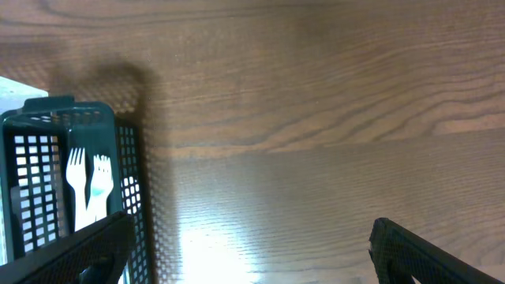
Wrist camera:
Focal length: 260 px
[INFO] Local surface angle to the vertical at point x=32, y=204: 1°
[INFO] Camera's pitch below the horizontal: 88°
